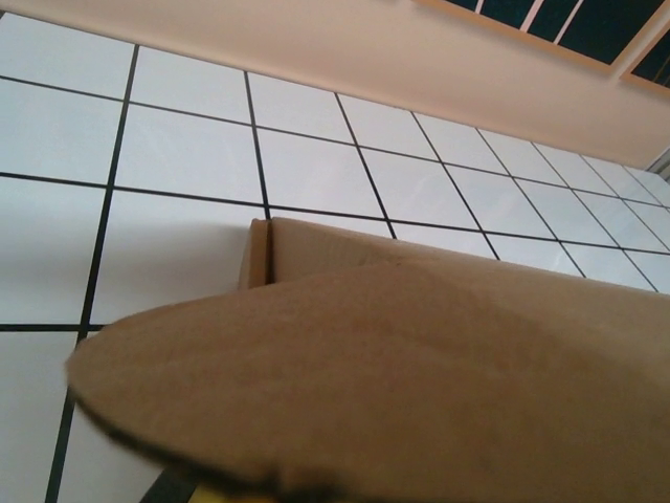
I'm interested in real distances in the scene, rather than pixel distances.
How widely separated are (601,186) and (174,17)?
22.15 inches

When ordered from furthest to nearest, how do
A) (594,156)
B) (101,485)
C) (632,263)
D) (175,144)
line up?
(594,156), (632,263), (175,144), (101,485)

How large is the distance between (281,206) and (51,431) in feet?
0.615

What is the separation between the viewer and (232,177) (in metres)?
0.302

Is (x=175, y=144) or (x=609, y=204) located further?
(x=609, y=204)

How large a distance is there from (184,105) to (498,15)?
0.371 metres

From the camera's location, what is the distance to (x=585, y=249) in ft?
1.382

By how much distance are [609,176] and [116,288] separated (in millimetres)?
657

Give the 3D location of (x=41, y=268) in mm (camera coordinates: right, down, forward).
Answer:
(-146, 7, 205)

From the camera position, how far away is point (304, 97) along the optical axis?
0.422 m

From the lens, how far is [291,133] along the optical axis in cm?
36.8

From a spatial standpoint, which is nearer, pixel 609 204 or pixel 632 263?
pixel 632 263

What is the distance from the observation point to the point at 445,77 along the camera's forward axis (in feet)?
1.686

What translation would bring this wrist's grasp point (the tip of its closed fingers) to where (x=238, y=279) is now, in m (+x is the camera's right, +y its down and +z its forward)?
(-0.057, -0.019, 0.149)

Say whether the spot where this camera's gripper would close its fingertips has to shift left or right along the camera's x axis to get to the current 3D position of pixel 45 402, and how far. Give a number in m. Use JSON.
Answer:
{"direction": "left", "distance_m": 0.119}

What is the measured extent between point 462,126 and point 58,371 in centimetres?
49.3

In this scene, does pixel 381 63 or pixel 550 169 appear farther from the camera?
pixel 550 169

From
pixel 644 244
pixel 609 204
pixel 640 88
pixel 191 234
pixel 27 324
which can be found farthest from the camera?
pixel 640 88

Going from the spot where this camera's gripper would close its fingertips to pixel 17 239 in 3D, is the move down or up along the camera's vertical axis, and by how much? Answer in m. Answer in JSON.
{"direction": "up", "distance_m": 0.042}

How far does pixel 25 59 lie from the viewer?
308 millimetres

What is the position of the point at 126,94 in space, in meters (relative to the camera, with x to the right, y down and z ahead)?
(-0.162, -0.125, 0.322)

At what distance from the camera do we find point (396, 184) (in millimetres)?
374

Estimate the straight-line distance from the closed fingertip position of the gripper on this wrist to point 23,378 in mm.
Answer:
153

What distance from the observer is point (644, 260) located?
1.490ft

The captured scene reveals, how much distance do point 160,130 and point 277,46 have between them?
20.1 cm

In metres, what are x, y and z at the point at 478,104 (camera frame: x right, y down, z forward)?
(0.196, -0.201, 0.554)

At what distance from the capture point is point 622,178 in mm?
610
